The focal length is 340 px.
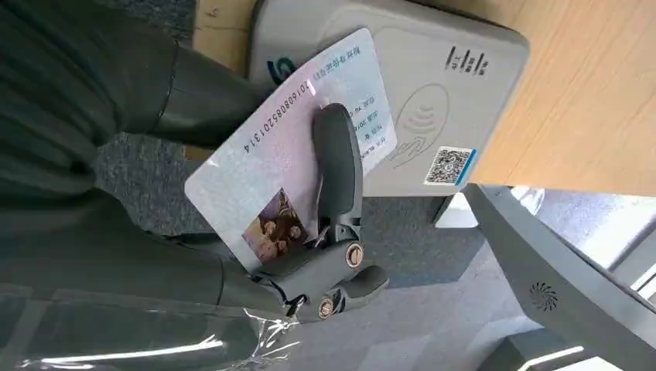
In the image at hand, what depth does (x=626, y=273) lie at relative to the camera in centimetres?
224.1

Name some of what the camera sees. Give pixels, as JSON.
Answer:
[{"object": "tabletop", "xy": [589, 100]}, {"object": "grey card reader", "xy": [432, 85]}, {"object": "ID card", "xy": [287, 154]}]
